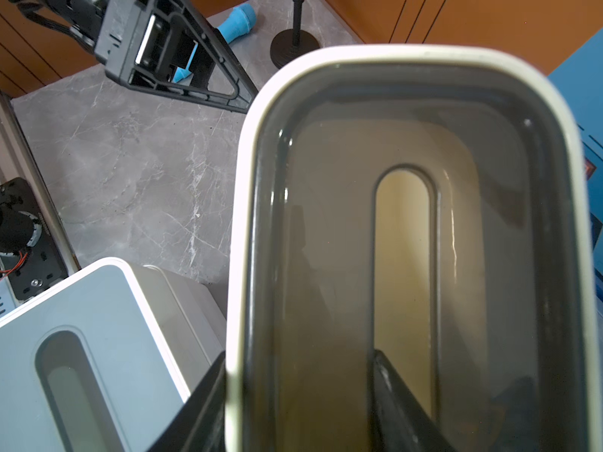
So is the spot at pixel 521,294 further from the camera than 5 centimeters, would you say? Yep.
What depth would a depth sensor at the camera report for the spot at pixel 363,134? The z-distance from the camera to the spot at pixel 363,134 is 9.5 centimeters.
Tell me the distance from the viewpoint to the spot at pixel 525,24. From the viewpoint of this photo, the spot at pixel 525,24 is 37.2 centimeters away.
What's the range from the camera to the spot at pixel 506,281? Relative to the camera, the spot at pixel 506,281 sits at a depth of 9.3 centimeters.
